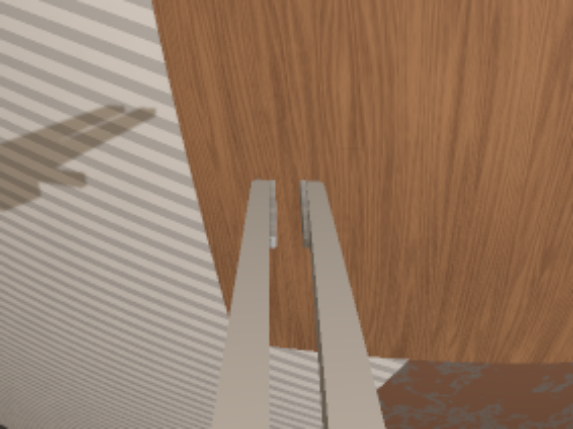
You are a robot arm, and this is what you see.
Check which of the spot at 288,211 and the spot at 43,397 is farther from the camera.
the spot at 43,397
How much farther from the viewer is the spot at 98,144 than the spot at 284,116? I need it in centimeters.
roughly 4.4 cm
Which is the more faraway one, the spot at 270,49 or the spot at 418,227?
the spot at 418,227
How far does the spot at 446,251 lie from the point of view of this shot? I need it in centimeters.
roughly 33.1 cm
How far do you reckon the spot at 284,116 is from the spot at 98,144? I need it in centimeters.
roughly 12.6 cm
